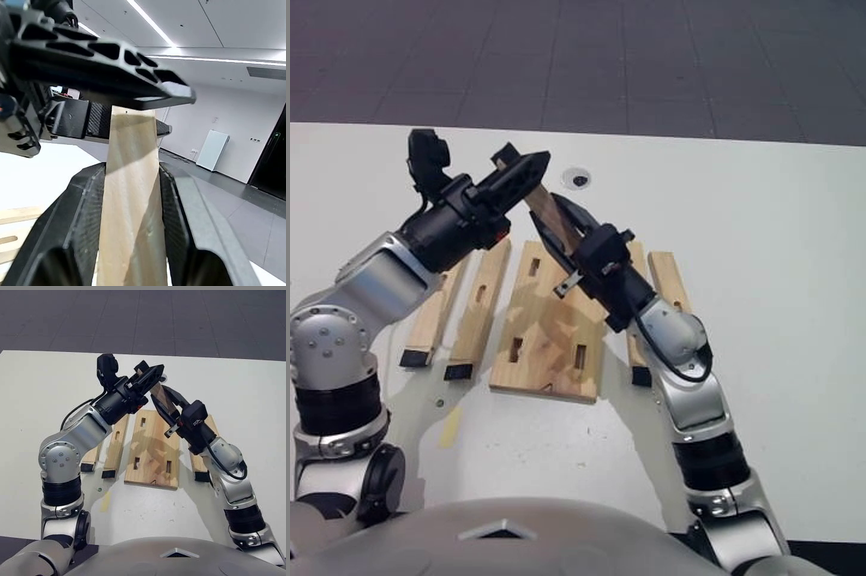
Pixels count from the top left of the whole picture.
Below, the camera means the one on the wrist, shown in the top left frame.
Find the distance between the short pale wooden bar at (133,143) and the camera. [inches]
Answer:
3.9 inches
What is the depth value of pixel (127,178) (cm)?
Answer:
8.9 centimeters
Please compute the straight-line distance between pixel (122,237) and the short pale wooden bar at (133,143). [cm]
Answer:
4.7 centimeters
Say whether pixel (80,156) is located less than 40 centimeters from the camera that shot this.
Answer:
nope
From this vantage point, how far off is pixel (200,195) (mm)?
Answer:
68 millimeters
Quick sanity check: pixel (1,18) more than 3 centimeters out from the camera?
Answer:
yep
